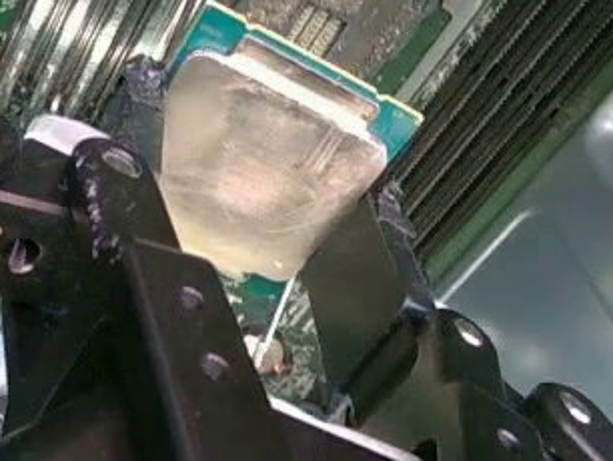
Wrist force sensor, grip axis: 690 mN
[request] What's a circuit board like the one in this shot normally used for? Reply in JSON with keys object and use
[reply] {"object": "circuit board", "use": "mounting and electrically connecting electronic components"}
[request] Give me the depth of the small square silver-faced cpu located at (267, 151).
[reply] 14.5 cm
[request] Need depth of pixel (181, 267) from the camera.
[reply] 9.1 cm
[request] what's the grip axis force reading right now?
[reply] 690 mN
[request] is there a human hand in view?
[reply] No, there's no human hand in view.
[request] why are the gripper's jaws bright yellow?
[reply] The gripper's jaws are actually black, not yellow.
